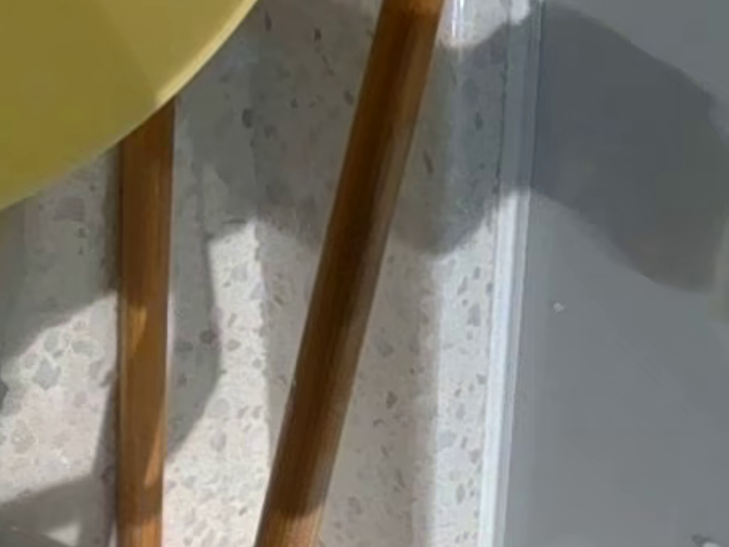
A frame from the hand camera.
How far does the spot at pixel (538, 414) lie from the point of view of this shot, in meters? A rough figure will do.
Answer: That's 0.20 meters.
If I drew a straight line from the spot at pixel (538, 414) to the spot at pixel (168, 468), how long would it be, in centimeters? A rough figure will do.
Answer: The distance is about 7 centimeters.
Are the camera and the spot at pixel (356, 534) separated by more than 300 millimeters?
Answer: no
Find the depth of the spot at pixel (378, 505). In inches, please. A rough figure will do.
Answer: 8 inches from the camera.
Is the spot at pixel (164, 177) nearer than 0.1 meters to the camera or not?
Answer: no
